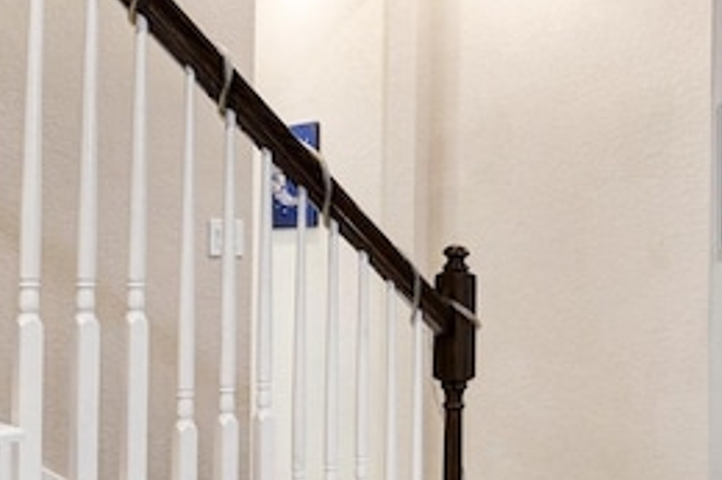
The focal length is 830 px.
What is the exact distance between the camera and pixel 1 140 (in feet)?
7.54

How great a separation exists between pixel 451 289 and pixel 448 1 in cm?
174

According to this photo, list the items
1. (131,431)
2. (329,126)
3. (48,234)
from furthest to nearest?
(329,126) → (48,234) → (131,431)

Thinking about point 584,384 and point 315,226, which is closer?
point 584,384

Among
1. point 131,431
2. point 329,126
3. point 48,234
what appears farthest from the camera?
point 329,126

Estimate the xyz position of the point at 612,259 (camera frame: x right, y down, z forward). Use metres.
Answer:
(0.85, 0.06, 2.68)

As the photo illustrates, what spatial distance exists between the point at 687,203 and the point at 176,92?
5.19ft

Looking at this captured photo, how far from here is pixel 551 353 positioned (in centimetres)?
285

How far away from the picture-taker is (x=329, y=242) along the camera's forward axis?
1.63 m

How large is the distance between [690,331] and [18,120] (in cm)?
198

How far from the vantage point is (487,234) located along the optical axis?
10.1ft

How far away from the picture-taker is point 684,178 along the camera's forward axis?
2495 millimetres

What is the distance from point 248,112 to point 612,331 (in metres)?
1.62

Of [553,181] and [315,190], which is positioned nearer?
[315,190]

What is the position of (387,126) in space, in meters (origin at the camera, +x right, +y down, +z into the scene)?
(0.13, -0.45, 3.36)

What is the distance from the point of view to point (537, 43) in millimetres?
2932

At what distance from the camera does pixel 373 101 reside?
136 inches

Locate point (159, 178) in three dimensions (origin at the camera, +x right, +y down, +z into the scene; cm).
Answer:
(-55, -17, 256)

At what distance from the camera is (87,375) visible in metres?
1.31

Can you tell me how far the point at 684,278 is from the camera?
248 centimetres

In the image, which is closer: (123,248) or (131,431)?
(131,431)

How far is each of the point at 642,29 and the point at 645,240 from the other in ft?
2.28

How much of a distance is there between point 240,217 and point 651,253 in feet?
4.49
